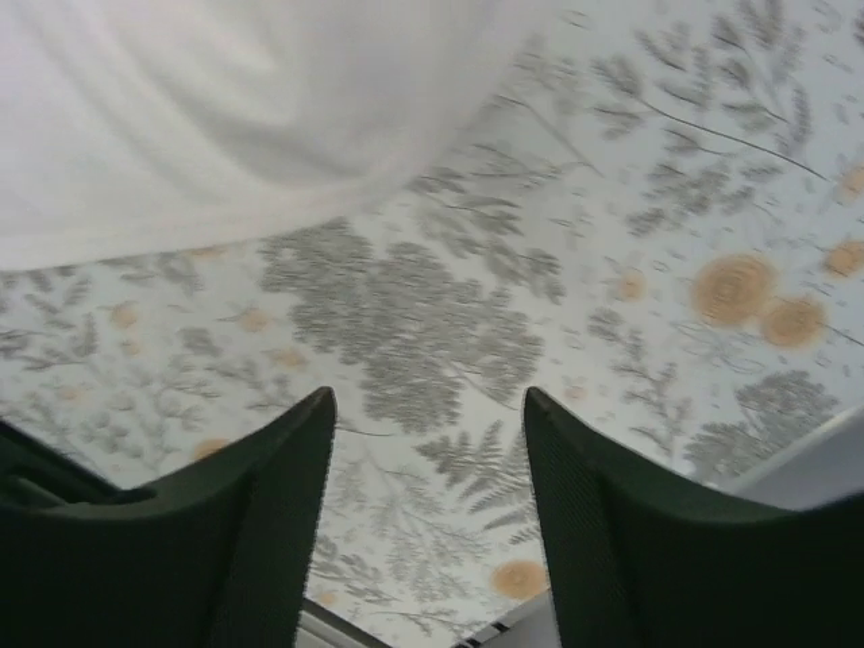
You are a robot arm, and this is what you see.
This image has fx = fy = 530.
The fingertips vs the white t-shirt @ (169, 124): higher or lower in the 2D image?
Lower.
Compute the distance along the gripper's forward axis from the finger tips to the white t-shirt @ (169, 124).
About 14 cm.
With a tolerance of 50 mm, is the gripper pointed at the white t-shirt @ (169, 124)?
No.
